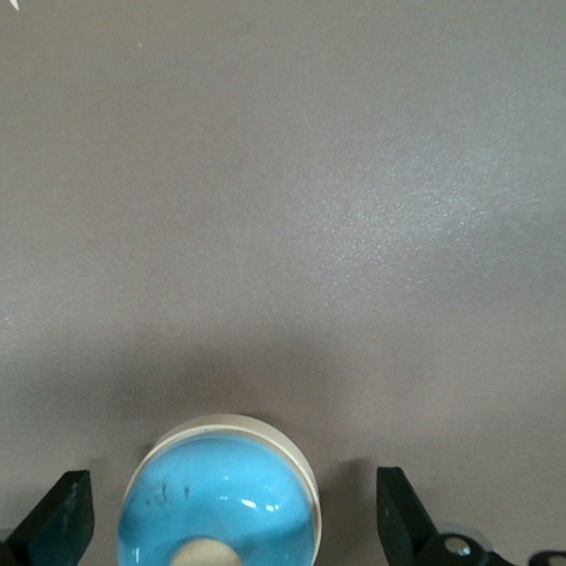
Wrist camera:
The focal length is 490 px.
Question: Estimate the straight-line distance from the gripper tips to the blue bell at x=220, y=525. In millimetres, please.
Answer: 36 mm

